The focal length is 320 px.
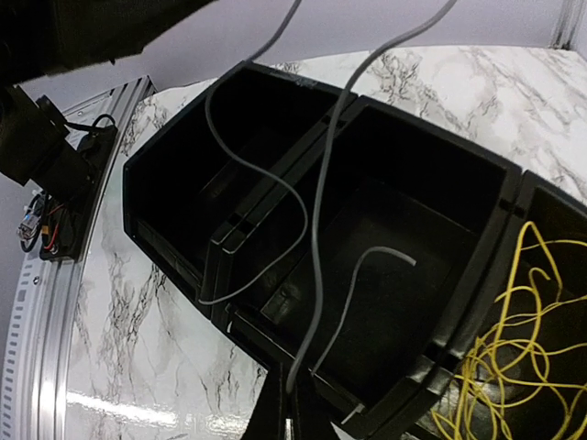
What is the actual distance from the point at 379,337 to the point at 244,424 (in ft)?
0.362

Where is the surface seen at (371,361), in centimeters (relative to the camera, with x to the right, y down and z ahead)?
(5.6, 9.5, 18.9)

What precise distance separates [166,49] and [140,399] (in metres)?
0.460

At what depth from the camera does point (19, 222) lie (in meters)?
0.346

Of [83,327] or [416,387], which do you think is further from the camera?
[83,327]

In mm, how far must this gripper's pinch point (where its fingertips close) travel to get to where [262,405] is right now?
26

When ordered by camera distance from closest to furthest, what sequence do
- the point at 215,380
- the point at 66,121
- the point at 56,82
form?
the point at 215,380, the point at 66,121, the point at 56,82

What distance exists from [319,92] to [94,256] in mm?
267

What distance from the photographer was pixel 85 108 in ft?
1.496

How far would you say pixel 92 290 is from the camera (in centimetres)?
26.3

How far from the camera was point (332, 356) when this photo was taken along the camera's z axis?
0.643ft

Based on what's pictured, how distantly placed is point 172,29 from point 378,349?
1.551ft

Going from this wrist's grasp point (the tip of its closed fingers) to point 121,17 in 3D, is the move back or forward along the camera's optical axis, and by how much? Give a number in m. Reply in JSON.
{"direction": "back", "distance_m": 0.030}

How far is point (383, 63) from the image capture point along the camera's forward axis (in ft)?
1.129

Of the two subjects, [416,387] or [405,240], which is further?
[405,240]

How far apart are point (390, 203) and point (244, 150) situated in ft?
0.482

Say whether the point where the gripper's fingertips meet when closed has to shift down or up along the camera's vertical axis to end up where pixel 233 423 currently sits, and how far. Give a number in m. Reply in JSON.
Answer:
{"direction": "down", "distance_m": 0.090}

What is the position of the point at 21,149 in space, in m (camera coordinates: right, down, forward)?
(-0.258, -0.066, 0.228)

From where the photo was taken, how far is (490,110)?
0.909ft

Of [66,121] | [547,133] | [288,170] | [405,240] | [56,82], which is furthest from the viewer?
[56,82]

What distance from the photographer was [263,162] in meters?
0.290

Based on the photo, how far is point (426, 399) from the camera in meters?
0.112

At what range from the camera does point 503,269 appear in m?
0.127

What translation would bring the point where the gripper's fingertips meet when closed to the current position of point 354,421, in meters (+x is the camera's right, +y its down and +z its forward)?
(0.035, 0.056, 0.047)

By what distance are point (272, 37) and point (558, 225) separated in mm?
415

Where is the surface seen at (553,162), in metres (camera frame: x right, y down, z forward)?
(0.264, -0.054, 0.231)

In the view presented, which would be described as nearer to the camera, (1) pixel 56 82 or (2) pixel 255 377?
(2) pixel 255 377
